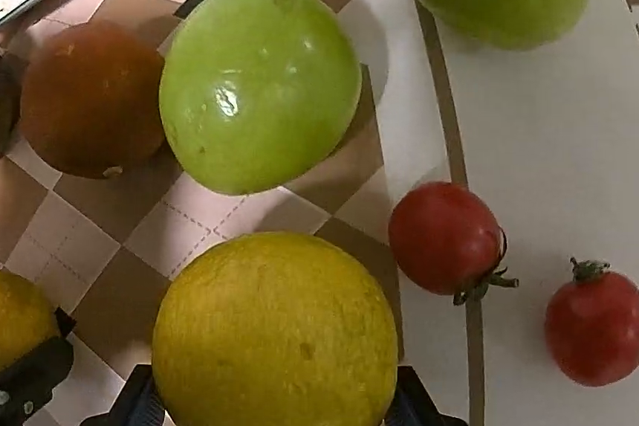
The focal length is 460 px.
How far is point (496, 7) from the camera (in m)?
0.08
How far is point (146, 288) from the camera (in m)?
0.15
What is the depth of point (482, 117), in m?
0.11
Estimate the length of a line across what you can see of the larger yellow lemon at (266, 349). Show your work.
Actual span ≈ 5.8 cm
Endpoints: (162, 299), (388, 407)
Span in the image = √((388 − 162)² + (407 − 299)²) = 250 px
